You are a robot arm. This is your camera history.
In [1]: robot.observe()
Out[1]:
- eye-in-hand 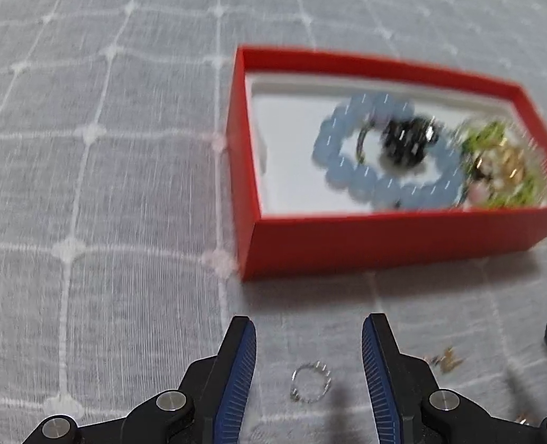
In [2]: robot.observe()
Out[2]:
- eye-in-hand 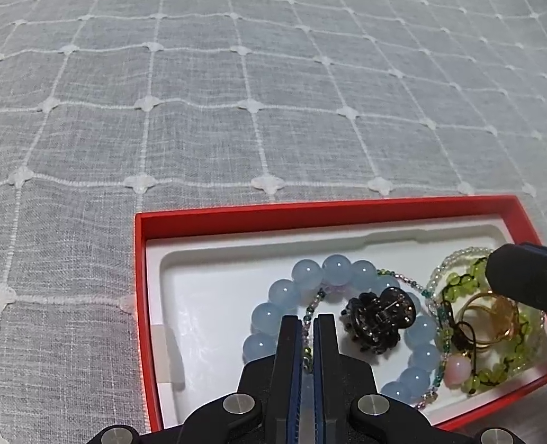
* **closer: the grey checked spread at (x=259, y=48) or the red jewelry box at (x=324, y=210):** The red jewelry box
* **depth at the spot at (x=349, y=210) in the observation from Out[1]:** 0.159 meters
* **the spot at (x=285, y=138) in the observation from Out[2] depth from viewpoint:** 0.245 meters
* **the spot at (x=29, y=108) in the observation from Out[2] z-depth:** 0.224 meters
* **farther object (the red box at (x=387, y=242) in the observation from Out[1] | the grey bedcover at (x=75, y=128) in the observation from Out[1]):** The grey bedcover
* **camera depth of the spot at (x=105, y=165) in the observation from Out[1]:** 0.187 meters
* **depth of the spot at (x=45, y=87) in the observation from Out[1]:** 0.209 meters
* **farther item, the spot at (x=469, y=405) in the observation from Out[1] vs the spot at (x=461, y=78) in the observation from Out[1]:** The spot at (x=461, y=78) in the observation from Out[1]
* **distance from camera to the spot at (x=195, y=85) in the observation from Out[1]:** 0.226 meters
